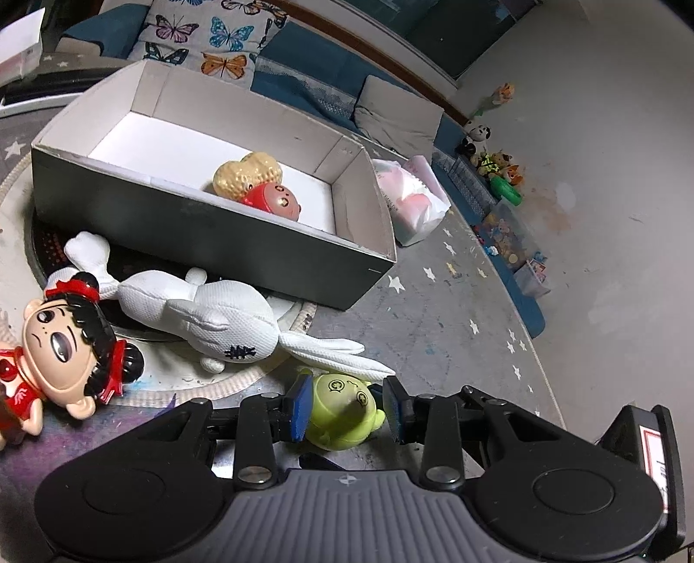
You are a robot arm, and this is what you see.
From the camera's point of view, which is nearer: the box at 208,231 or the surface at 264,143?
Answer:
The box at 208,231
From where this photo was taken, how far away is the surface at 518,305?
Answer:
1.626 metres
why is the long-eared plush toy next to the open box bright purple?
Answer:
it isn't purple, the long-eared plush toy is white.
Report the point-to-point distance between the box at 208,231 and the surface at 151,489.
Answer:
0.173 metres
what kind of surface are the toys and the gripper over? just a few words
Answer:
a grey tabletop with white stars
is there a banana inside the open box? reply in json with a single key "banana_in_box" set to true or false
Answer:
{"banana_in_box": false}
